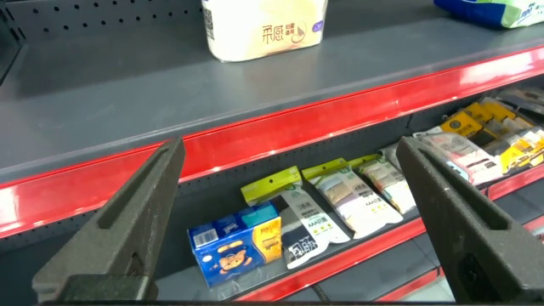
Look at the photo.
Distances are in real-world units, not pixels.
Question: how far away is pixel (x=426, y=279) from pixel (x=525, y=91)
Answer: 73.7 cm

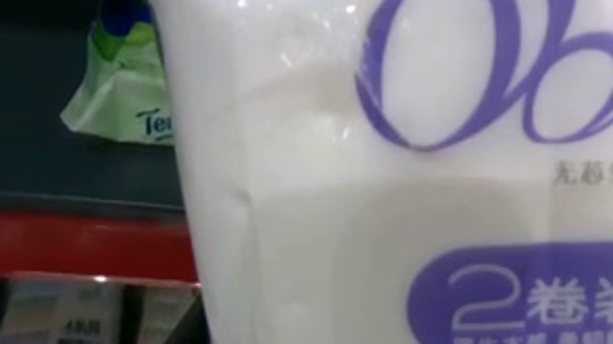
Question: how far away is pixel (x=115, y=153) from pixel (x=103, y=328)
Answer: 41.2 cm

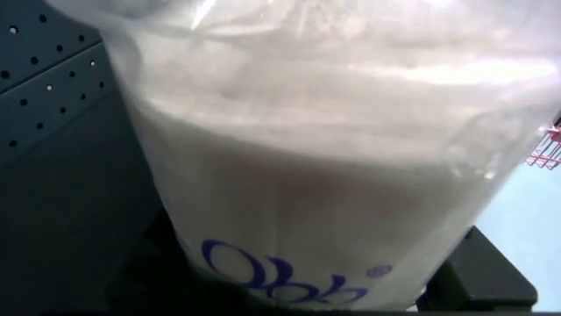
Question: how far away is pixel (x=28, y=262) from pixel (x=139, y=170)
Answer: 10.1 cm

